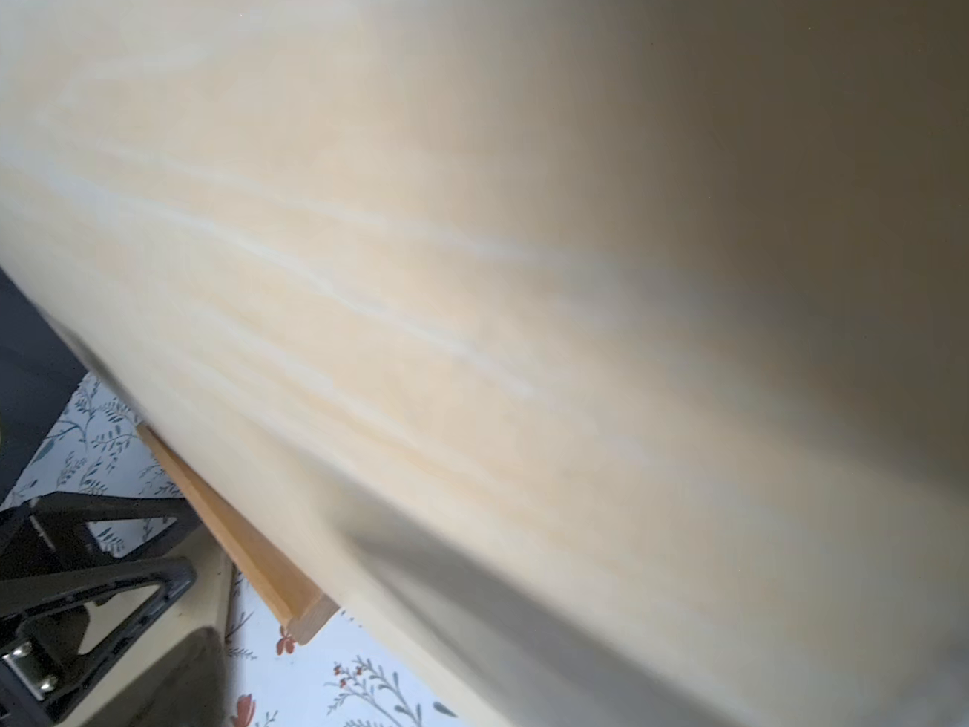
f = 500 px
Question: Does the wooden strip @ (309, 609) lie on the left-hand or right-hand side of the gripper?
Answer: Pretty sure it's left.

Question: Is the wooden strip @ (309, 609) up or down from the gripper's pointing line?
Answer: Go down.

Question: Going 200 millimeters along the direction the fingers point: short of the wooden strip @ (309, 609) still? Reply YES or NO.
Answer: NO

